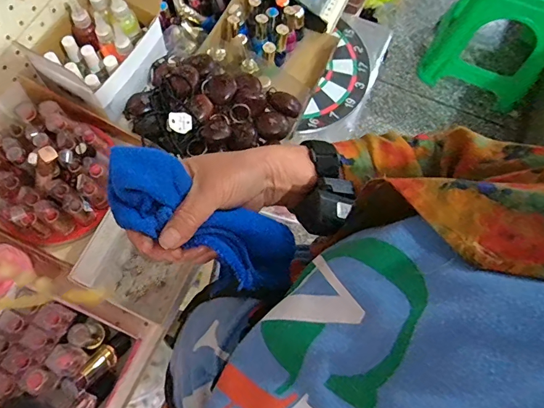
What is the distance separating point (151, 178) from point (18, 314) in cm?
23.7

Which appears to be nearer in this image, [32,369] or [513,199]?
[513,199]

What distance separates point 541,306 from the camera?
0.219 m

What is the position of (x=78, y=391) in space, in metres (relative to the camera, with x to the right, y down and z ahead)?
(-0.193, 0.184, 0.409)

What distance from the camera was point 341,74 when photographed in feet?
3.059

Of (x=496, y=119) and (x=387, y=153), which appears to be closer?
(x=387, y=153)

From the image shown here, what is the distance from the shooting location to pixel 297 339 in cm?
28.7

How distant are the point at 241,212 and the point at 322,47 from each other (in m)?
0.497

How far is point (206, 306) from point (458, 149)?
280 mm

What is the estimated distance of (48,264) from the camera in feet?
1.559

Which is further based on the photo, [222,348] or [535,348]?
[222,348]

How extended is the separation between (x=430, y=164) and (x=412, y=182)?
10.1 centimetres

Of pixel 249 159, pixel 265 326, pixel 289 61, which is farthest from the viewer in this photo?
pixel 289 61

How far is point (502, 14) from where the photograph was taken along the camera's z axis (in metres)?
1.380

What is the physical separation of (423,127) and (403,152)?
129.4 cm

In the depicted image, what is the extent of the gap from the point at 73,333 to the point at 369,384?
29.6cm

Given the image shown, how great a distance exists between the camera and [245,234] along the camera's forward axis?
337mm

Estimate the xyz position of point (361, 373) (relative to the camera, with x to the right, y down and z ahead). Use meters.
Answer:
(0.050, 0.097, 0.255)

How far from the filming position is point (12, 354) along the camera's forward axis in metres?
0.390

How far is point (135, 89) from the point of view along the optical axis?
21.80 inches

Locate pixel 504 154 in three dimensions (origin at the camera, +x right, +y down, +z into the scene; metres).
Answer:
(0.180, -0.040, 0.344)

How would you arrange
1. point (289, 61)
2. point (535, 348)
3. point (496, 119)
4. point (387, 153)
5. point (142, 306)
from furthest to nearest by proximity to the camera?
point (496, 119)
point (289, 61)
point (142, 306)
point (387, 153)
point (535, 348)

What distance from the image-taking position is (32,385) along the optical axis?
0.394 meters
